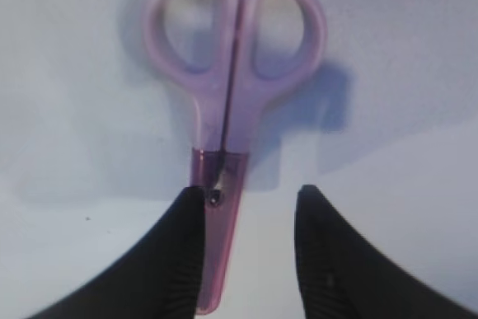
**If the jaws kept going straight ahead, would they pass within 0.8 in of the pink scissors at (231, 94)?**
No.

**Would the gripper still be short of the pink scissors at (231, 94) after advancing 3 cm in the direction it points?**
No.

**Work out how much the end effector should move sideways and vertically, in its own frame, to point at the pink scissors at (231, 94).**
0.2 in to the left / 1.3 in up.

